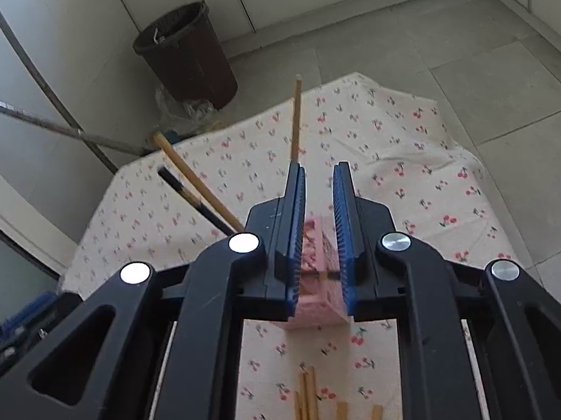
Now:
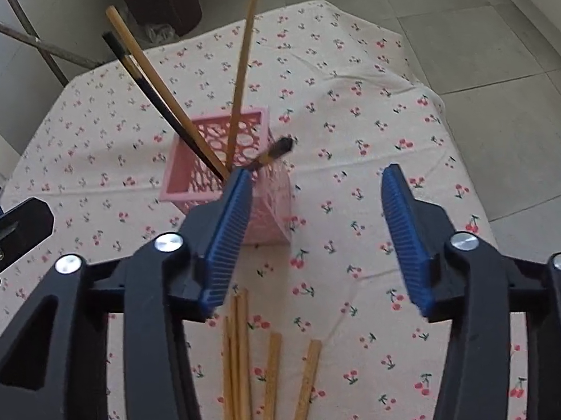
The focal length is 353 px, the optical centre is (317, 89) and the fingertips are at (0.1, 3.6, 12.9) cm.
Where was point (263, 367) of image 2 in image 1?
out of view
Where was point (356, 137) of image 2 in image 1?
[402, 219]
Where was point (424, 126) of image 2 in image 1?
[466, 200]
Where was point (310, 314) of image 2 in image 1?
[371, 383]
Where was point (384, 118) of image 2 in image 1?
[428, 196]
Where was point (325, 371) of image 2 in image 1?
out of view
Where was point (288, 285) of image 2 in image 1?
[350, 360]
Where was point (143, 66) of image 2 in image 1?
[189, 177]
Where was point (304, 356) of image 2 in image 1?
[368, 419]
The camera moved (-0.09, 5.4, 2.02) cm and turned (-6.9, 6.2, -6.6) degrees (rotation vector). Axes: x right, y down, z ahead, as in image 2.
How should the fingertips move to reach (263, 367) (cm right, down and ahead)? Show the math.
Match in image 1: out of view, so can't triangulate
Depth ≈ 20.6 cm
Right of the camera ≈ -4.1 cm
Down from the camera ≈ 21.4 cm
From the fingertips = (right, down, depth) - fingertips = (-4.1, 21.4, 20.6) - (0.1, 3.6, 12.9) = (-4.2, 17.8, 7.7) cm
Between the fingers? no
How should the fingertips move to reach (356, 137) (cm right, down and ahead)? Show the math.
Match in image 1: (402, 219)
Lens distortion: too large to triangulate
Depth ≈ 35.3 cm
Right of the camera = (x - centre x) · depth / focal length = (356 - 317) · 35.3 / 353 = 3.9 cm
Down from the camera = (y - centre y) · depth / focal length = (137 - 89) · 35.3 / 353 = 4.8 cm
From the fingertips = (right, down, depth) - fingertips = (3.9, 4.8, 35.3) - (0.1, 3.6, 12.9) = (3.8, 1.2, 22.4) cm
Between the fingers? no
